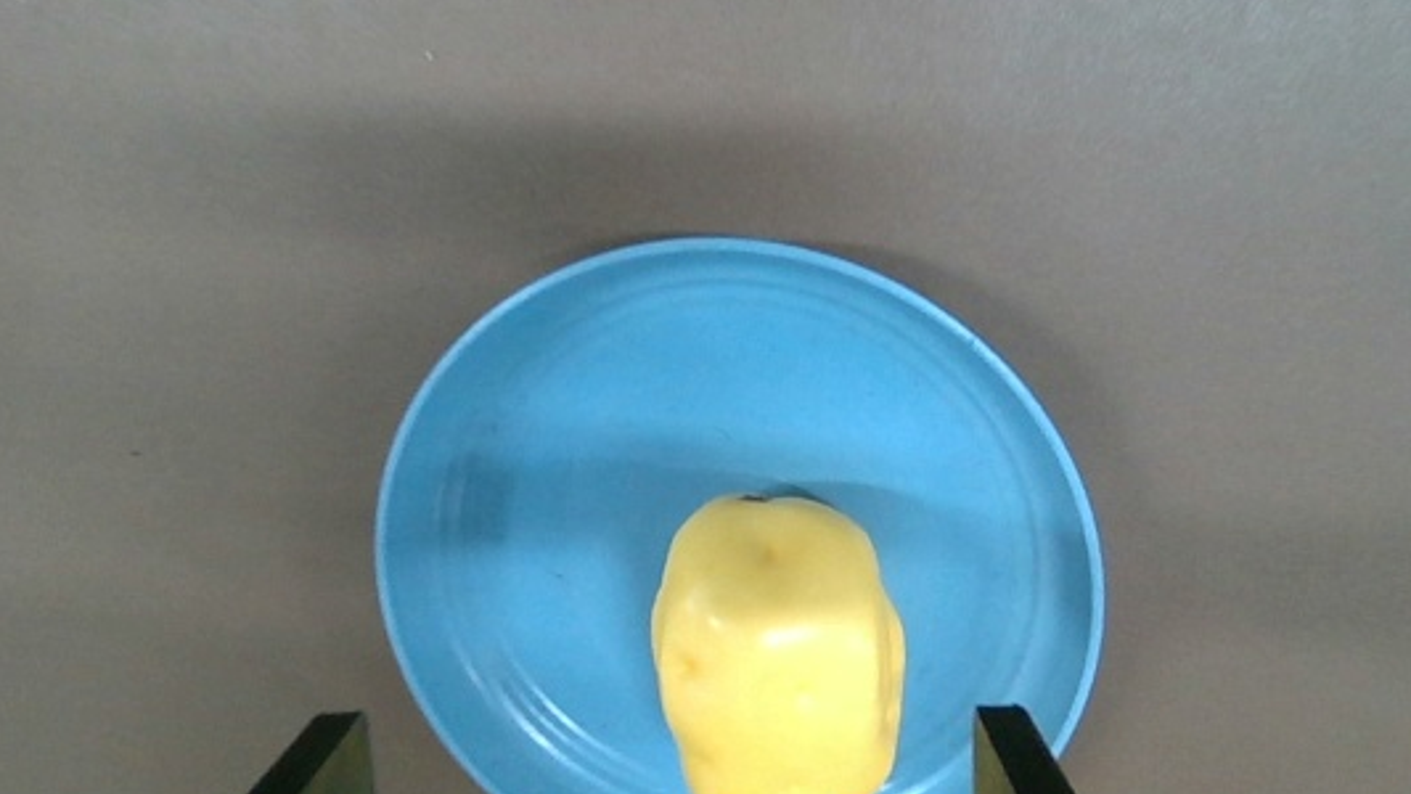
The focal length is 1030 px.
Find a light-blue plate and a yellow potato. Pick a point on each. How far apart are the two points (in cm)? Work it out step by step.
Light-blue plate: at (673, 374), depth ≈ 28.1 cm
Yellow potato: at (779, 647), depth ≈ 24.5 cm
Difference across the image ≈ 7.1 cm
Depth difference = 28.1 - 24.5 = 3.6 cm
Total distance = √(difference across the image² + depth difference²) = √(7.1² + 3.6²) = 8.0 cm
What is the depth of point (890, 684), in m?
0.26
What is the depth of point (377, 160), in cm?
28.5
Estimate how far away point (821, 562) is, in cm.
25.5
